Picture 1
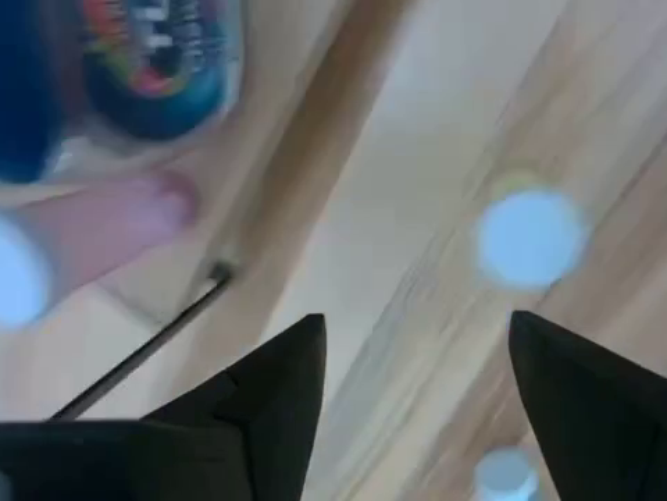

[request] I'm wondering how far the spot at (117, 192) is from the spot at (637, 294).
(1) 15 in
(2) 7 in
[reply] 2
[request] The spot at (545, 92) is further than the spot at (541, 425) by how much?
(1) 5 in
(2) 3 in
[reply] 2
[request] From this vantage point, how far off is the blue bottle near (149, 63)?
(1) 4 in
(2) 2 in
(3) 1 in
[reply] 1
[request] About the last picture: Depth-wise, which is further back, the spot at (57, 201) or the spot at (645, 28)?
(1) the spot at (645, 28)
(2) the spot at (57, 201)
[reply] 1
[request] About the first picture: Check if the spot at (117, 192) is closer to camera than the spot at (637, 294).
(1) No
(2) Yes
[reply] 2
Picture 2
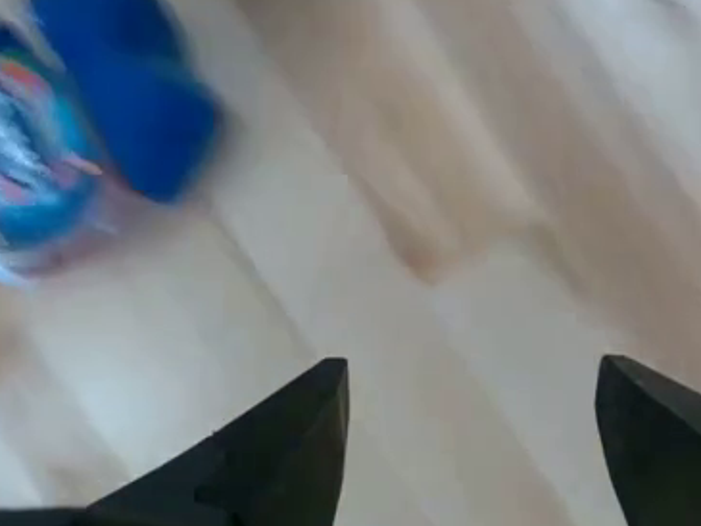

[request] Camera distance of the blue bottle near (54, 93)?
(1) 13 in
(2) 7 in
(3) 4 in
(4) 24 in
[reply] 2
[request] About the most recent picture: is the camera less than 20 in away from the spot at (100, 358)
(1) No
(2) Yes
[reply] 2
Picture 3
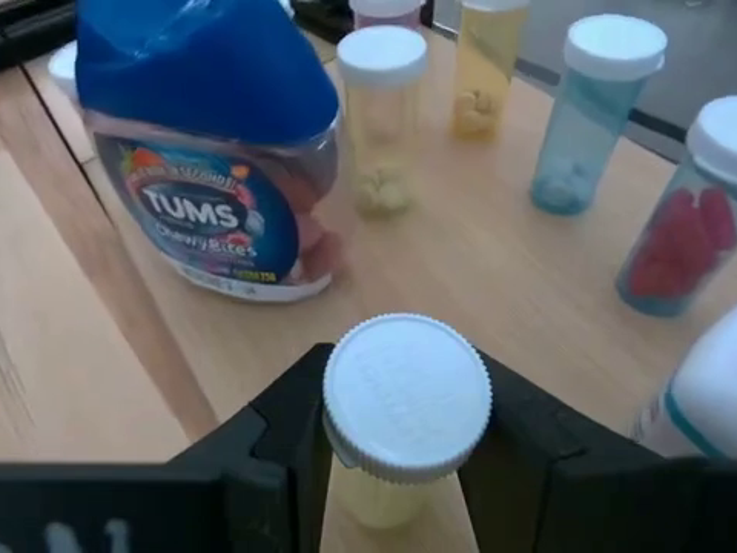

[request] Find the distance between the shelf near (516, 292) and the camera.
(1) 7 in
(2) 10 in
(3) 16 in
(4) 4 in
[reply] 1
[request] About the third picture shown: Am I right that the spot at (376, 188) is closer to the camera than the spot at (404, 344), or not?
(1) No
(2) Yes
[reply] 1
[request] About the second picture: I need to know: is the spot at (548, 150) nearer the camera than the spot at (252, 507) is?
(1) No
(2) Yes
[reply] 1
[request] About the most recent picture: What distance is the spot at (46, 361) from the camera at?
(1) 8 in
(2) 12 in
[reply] 1
